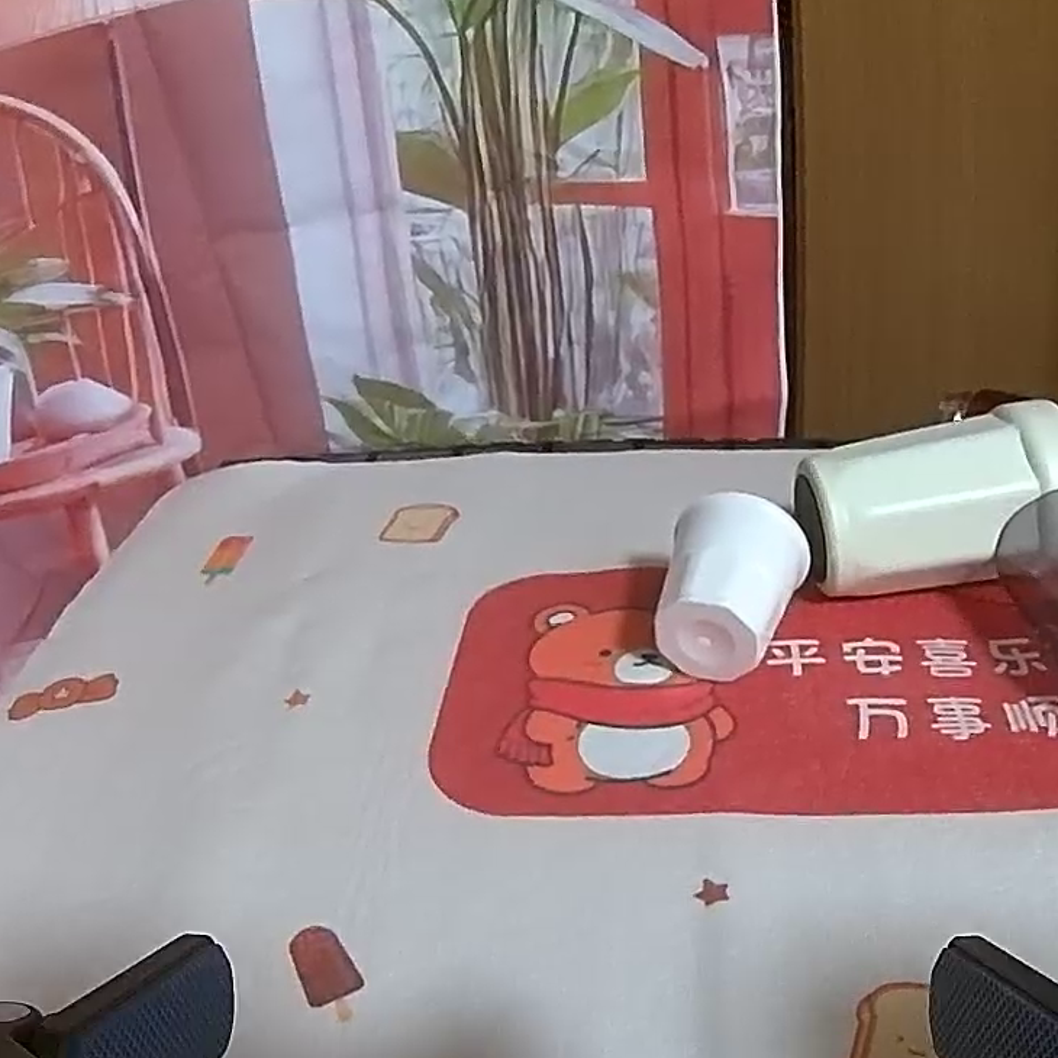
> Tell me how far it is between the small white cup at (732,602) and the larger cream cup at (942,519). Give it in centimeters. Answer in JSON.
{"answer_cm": 12}
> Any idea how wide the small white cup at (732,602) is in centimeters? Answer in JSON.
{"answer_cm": 5}
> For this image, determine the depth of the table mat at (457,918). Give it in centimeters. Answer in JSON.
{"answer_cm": 37}
